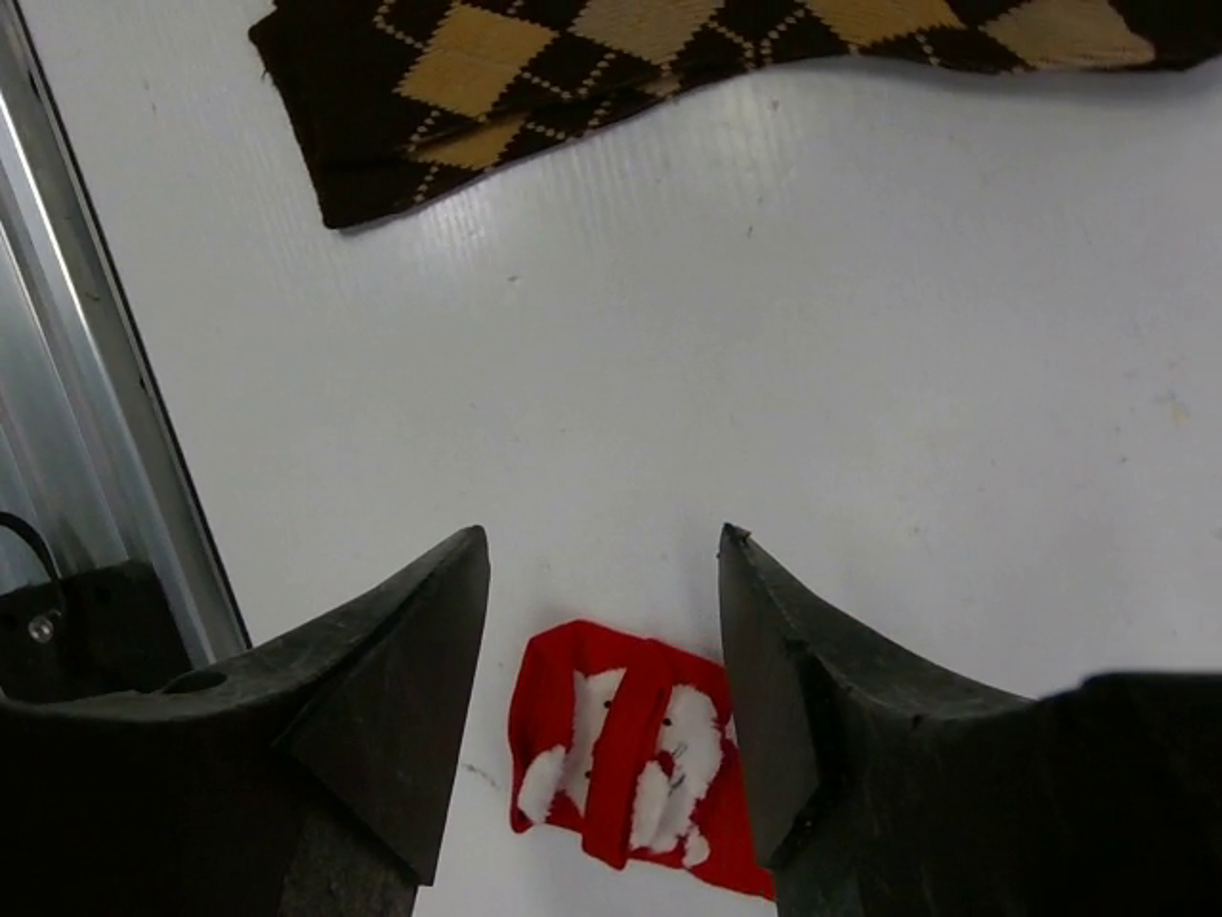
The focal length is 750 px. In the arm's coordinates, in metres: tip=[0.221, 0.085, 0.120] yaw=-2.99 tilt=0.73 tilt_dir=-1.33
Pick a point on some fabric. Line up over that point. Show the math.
Fabric: pixel (621, 721)
Spot straight below the gripper: (640, 459)
Offset right in the image ≈ -0.006 m
Offset up in the image ≈ -0.091 m
Image right, in the arm's axes = (cos(yaw), sin(yaw)) = (cos(-2.99), sin(-2.99)) = (-0.989, -0.151)
Image up, in the arm's axes = (-sin(yaw), cos(yaw)) = (0.151, -0.989)
Move = offset right × image right + offset up × image up = -0.006 × (-0.989, -0.151) + (-0.091) × (0.151, -0.989) = (-0.008, 0.091) m
New position = tip + move = (0.221, 0.085) + (-0.008, 0.091) = (0.213, 0.176) m
Length of the move = √((-0.008)² + 0.091²) = 0.091 m
Already lined up (within 0.02 m)? 0.091 ≥ 0.02, so no
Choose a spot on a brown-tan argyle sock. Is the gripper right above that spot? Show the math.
Brown-tan argyle sock: pixel (413, 96)
Spot straight below the gripper: (640, 459)
Offset right in the image ≈ -0.073 m
Offset up in the image ≈ 0.118 m
Image right, in the arm's axes = (cos(yaw), sin(yaw)) = (cos(-2.99), sin(-2.99)) = (-0.989, -0.151)
Image up, in the arm's axes = (-sin(yaw), cos(yaw)) = (0.151, -0.989)
Move = offset right × image right + offset up × image up = -0.073 × (-0.989, -0.151) + 0.118 × (0.151, -0.989) = (0.090, -0.106) m
New position = tip + move = (0.221, 0.085) + (0.090, -0.106) = (0.311, -0.021) m
Length of the move = √(0.090² + (-0.106)²) = 0.139 m
Lined up (within 0.02 m)? 0.139 ≥ 0.02, so no
